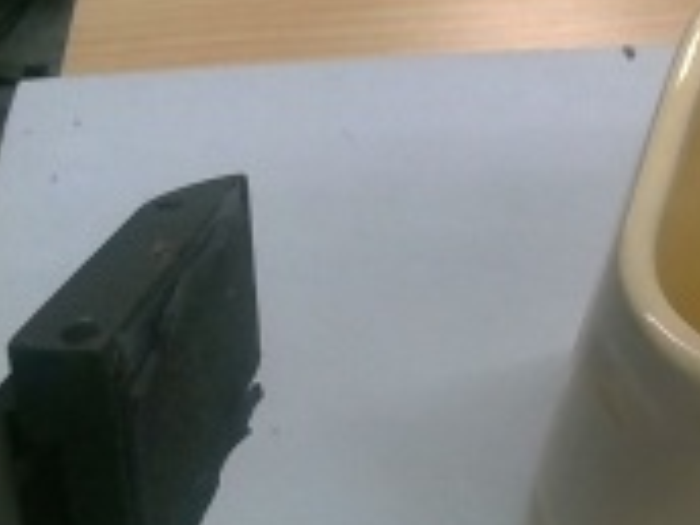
Out of the point at 624,396 and the point at 26,266, which is closer in?
[1] the point at 624,396 [2] the point at 26,266
[1]

If you measured straight from the point at 624,396 to the point at 465,38 with a ruler, what would you get?
[1] 11.1 cm [2] 24.3 cm [3] 53.5 cm
[2]

For this image, is the camera closer to the point at 18,26 or not, when compared with the point at 628,482?
[1] No [2] Yes
[1]

Along the viewing direction, how far away is the point at 95,238?
[1] 25.3 cm [2] 16.1 cm
[1]

The point at 465,38 — depth?
[1] 33.1 cm [2] 15.7 cm [3] 70.0 cm [4] 147.9 cm
[1]

Give me the depth of the point at 551,164.
[1] 55.8 cm [2] 26.3 cm
[2]

